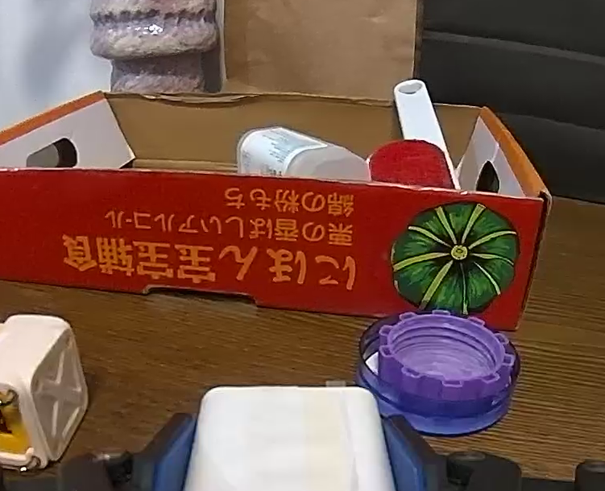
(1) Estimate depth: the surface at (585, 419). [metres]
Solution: 0.221 m or so.
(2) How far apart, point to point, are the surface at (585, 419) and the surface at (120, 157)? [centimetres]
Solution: Approximately 41.7 cm.
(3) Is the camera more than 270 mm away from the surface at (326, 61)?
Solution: Yep.
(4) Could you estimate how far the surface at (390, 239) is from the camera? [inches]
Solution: Somewhere near 10.7 in.
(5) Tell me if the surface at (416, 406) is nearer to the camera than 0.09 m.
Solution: Nope.
